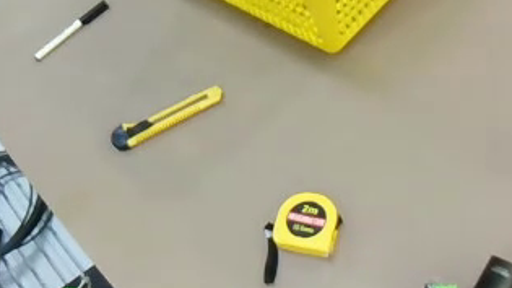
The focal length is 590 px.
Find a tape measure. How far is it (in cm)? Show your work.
Pixel: (308, 222)
Endpoints: (269, 245), (338, 213)
Size in pixels = √((338 - 269)² + (245 - 213)²) = 76 px
Actual size ≈ 7.4 cm
Depth = focal length · actual size / size in pixels = 590 · 7.4 / 76 = 57.4 cm
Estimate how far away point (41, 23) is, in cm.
90.5
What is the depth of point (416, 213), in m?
0.54
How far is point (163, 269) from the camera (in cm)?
58.5
